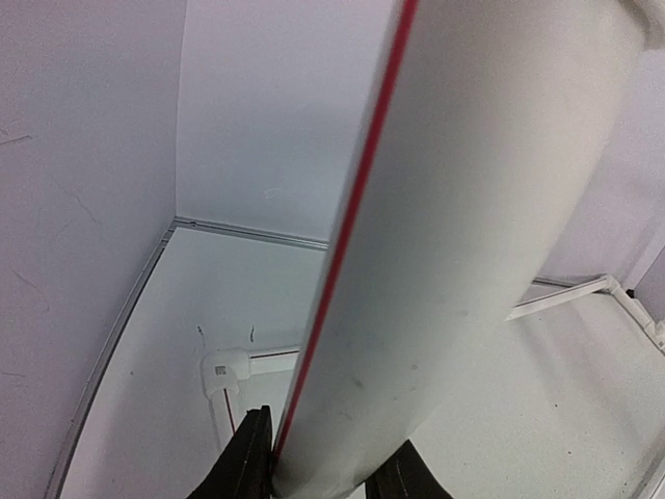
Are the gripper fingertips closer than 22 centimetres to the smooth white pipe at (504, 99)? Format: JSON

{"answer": true}

